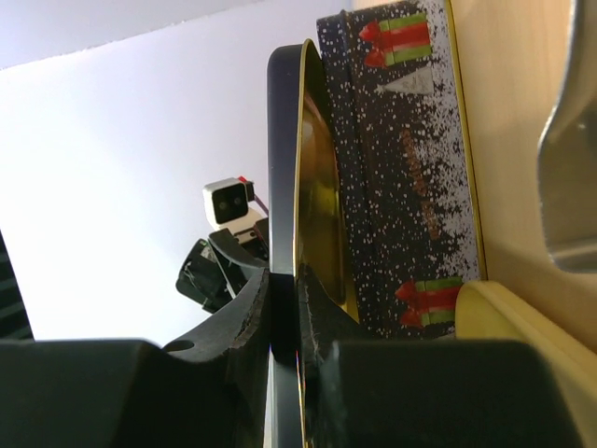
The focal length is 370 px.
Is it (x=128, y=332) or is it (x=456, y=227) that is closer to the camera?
(x=456, y=227)

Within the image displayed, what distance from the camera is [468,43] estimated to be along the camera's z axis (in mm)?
142

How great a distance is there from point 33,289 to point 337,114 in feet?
3.277

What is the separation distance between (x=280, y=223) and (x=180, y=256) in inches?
29.11

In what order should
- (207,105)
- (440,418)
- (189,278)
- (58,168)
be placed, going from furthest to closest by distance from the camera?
(58,168)
(207,105)
(189,278)
(440,418)

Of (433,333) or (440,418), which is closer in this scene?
(440,418)

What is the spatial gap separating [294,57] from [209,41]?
2.393ft

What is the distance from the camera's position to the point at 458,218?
162 millimetres

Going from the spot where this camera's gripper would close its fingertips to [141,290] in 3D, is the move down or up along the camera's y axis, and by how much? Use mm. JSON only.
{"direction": "down", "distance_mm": 129}

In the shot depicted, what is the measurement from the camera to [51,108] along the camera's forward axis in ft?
2.658

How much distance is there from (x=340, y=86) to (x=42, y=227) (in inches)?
36.58

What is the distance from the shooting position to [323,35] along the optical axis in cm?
17.1

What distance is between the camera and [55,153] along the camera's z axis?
2.704ft

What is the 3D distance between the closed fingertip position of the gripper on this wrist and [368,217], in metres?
0.046

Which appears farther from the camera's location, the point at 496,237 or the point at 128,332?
the point at 128,332

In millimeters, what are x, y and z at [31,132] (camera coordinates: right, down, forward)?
(-609, -214, 824)

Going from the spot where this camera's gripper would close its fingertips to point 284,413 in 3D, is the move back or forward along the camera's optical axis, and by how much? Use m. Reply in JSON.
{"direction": "back", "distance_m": 0.028}

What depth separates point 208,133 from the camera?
2.551 ft

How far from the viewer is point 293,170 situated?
0.127m

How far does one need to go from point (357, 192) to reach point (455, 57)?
0.071 meters

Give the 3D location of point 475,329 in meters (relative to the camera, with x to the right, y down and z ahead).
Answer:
(0.067, 0.039, 0.140)

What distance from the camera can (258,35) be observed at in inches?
29.13

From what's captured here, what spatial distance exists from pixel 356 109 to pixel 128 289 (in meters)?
0.829

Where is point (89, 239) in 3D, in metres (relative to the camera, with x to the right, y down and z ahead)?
(-0.488, 0.029, 0.845)

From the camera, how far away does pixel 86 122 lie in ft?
2.643

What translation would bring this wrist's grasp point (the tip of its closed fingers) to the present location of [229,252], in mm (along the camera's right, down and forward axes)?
(-63, 6, 205)

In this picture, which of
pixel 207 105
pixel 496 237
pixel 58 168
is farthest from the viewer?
pixel 58 168
